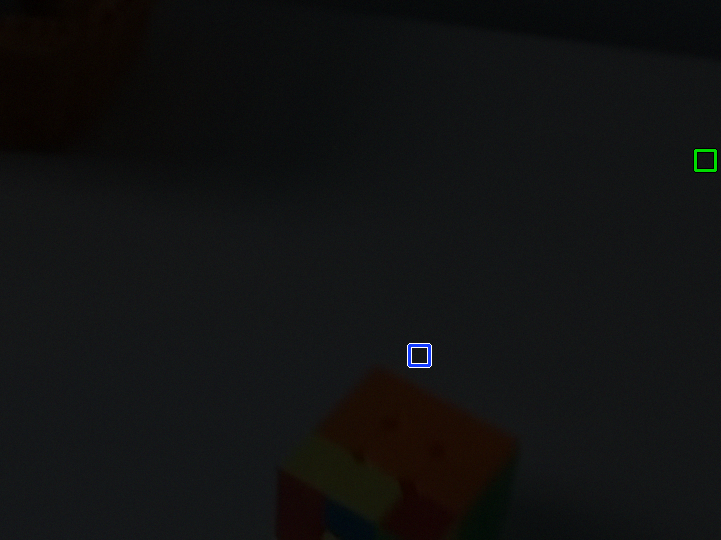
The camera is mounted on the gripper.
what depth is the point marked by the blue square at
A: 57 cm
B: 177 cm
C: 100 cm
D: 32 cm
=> A
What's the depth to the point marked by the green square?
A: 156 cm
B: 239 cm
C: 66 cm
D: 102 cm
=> C
